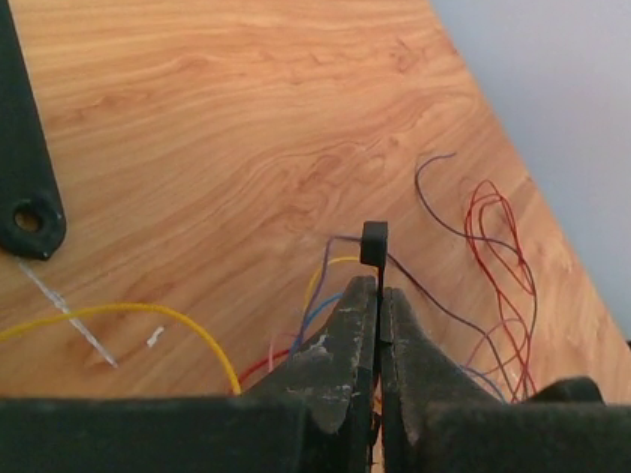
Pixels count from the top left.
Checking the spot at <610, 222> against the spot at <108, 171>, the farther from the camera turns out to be the spot at <610, 222>.
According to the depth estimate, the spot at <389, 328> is 11 centimeters from the camera.
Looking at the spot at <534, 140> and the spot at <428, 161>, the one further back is the spot at <534, 140>.
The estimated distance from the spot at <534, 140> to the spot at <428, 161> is 31 centimeters.
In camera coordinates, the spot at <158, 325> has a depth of 22 centimeters.
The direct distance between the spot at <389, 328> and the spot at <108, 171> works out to 16 centimeters.
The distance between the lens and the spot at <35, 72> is 23 centimeters.
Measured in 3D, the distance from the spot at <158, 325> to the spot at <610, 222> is 63 centimeters.
